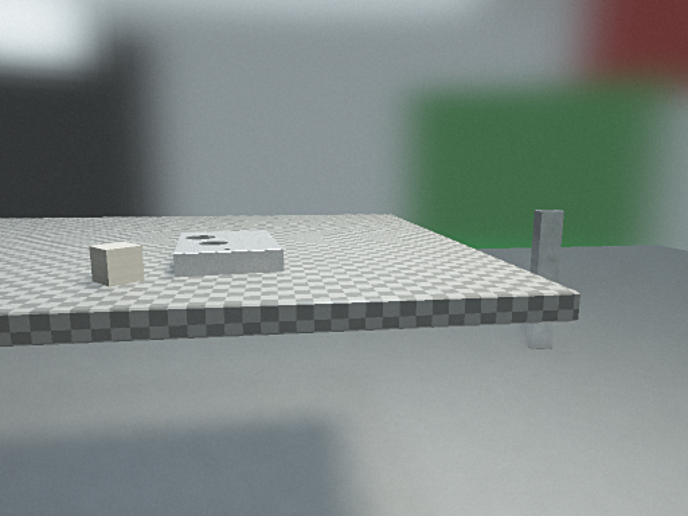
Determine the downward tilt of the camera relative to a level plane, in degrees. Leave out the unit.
11
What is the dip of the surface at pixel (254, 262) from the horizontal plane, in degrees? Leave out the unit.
90
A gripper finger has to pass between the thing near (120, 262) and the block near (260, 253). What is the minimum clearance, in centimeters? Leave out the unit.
3.1
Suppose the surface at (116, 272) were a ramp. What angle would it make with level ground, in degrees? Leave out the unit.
90
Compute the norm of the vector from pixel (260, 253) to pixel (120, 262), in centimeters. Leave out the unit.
14.5
